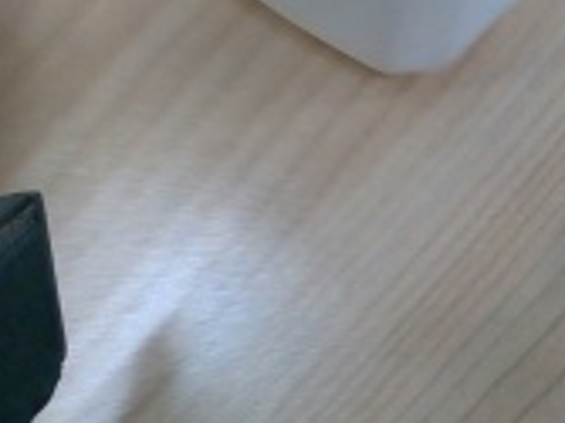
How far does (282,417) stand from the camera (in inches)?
4.69

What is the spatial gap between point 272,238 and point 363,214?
0.66 inches

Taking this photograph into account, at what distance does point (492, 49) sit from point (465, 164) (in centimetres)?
2.5

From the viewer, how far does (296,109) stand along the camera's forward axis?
0.139 metres

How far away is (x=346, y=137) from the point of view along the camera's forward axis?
13.6 cm

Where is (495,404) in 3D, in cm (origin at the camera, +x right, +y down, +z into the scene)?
(3.5, 3.2, 11.7)

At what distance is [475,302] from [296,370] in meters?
0.033

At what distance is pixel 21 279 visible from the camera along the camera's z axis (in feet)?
0.272

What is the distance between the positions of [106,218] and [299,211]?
34 millimetres

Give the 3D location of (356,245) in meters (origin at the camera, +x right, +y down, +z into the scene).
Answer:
(0.013, 0.006, 0.128)

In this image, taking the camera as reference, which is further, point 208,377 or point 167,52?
point 167,52

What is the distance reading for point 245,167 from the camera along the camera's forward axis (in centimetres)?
13.5

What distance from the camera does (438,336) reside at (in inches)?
4.79

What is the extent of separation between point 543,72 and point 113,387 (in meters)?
0.097

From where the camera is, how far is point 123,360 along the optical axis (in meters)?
0.124

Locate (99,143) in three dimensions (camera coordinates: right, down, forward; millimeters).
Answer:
(-33, -12, 139)

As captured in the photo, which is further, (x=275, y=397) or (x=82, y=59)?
(x=82, y=59)

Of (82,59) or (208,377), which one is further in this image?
(82,59)

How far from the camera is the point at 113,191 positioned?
0.444 ft

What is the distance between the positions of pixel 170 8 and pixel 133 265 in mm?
52

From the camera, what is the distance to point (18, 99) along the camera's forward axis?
5.64 inches
